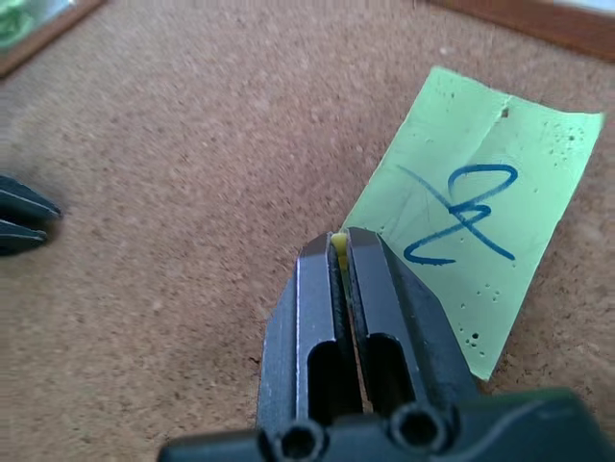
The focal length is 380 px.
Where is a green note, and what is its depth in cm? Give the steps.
Location: (468, 192)
Edge pixels: (376, 171), (545, 248)
Size in pixels = sqrt((545 - 376)^2 + (248 - 171)^2) = 186 px
True size: about 5.6 cm
Depth = focal length * true size / size in pixels = 380 * 5.6 / 186 = 11.4 cm
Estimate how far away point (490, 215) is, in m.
0.113
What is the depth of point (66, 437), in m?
0.111
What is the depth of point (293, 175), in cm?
13.8
